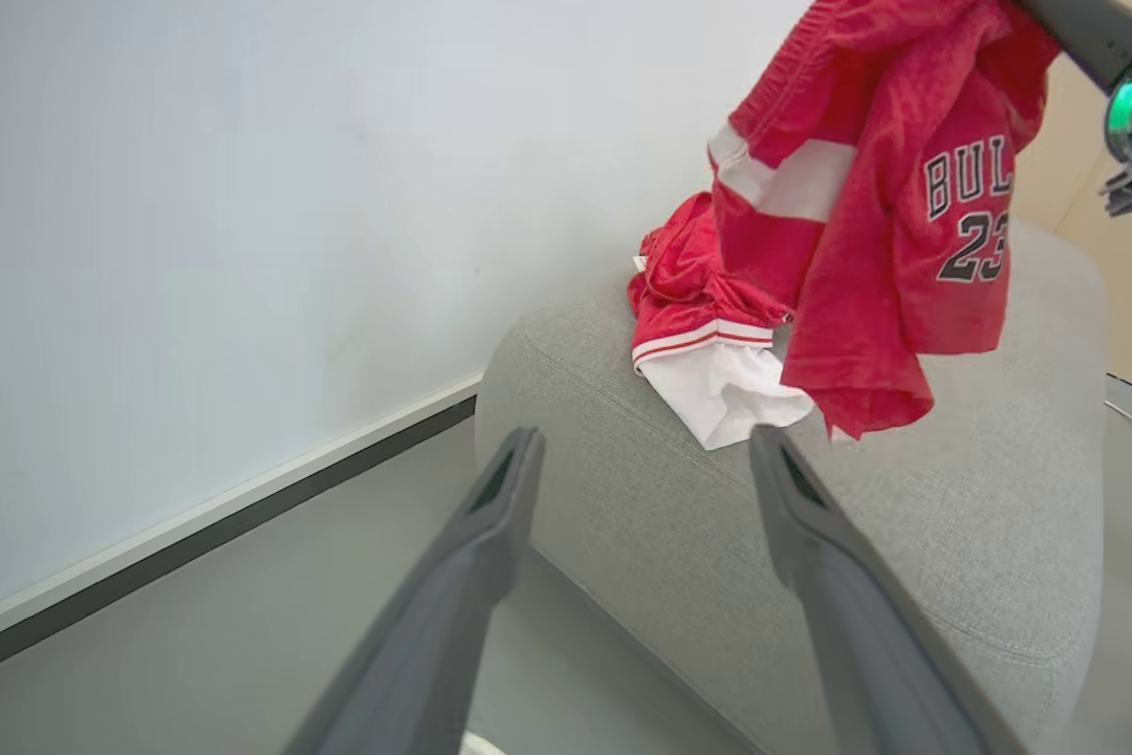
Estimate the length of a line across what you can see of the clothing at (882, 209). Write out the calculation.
Physical size ≈ 13.7 cm
Opposite edges: (714, 175), (1009, 235)
Size in the image = √((1009 − 714)² + (235 − 175)²) = 301 px
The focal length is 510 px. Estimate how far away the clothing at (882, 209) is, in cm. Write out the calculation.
Distance = focal length × physical size / size in the image = 510 × 13.7 / 301 = 23.2 cm
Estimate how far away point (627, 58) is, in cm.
72.0
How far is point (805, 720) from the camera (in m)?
0.386
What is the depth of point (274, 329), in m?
0.539
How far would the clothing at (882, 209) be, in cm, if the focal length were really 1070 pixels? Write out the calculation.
Distance = focal length × physical size / size in the image = 1070 × 13.7 / 301 = 48.7 cm
